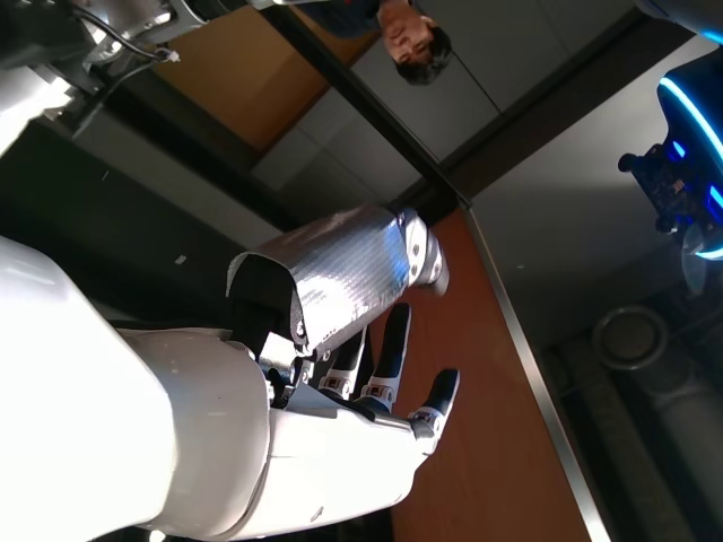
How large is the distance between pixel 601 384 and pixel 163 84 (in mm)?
3363

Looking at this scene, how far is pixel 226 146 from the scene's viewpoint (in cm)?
268.5

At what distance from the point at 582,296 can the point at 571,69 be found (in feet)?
4.695

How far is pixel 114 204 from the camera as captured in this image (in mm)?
2500

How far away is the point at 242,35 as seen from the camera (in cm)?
232.8

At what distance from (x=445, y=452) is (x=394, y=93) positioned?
2092 mm

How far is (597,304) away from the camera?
298.5 cm

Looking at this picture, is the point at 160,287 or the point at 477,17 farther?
the point at 160,287

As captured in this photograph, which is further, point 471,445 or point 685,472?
point 685,472

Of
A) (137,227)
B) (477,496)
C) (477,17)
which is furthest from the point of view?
(137,227)

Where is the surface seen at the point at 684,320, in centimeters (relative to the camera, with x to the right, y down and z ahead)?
(205.0, 29.9, 282.9)

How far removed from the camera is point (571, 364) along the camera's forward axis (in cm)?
324.7

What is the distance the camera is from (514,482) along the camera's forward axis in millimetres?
500

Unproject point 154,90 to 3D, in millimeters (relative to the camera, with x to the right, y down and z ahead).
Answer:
(-1201, -1042, 2506)

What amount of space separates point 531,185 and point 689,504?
194.6cm

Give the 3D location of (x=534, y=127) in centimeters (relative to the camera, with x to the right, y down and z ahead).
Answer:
(86.4, -74.8, 225.0)

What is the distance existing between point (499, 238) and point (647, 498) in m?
1.739

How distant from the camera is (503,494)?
1.664ft

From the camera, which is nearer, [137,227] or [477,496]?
[477,496]

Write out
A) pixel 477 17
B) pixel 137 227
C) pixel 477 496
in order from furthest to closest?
pixel 137 227 > pixel 477 17 > pixel 477 496

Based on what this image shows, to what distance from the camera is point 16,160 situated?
7.493 feet

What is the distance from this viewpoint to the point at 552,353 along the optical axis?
338.3 centimetres

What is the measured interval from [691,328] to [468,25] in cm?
228.9
